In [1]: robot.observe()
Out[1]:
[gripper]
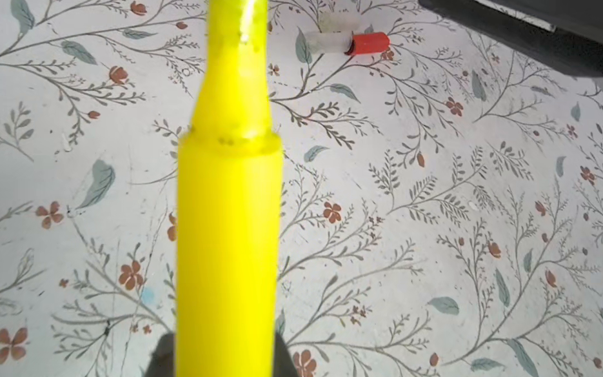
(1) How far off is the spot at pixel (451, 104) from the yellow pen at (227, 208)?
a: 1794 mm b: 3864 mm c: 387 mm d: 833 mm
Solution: c
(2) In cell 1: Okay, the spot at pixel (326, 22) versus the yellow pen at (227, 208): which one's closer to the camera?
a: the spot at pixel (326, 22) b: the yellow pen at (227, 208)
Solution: b
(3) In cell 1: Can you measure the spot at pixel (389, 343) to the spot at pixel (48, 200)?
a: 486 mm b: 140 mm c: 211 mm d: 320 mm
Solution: c
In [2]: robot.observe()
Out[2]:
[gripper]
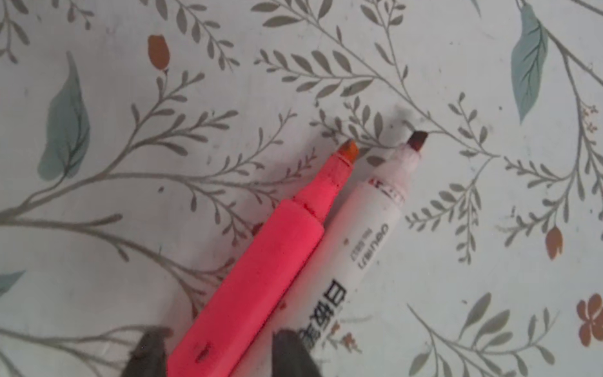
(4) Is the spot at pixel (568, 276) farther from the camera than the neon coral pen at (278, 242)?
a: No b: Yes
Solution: b
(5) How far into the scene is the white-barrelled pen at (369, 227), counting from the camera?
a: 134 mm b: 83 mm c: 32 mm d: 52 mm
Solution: a
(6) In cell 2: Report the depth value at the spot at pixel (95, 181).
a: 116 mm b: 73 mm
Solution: a
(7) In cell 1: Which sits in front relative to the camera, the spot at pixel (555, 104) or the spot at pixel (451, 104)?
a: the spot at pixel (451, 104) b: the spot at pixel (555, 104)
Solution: a
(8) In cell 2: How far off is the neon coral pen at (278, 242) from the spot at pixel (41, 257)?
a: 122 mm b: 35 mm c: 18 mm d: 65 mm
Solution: d
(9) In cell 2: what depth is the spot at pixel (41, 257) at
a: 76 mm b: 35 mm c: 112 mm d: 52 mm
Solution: c
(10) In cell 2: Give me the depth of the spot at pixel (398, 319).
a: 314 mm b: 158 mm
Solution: b
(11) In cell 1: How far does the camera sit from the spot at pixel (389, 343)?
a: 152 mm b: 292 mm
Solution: b
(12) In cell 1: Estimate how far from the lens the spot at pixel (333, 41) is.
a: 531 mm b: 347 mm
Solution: b
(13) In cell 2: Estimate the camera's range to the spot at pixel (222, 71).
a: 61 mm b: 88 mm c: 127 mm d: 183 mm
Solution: c
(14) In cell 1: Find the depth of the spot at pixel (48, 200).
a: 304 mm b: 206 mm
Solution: b
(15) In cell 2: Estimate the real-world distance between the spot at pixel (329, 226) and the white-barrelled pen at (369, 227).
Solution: 11 mm
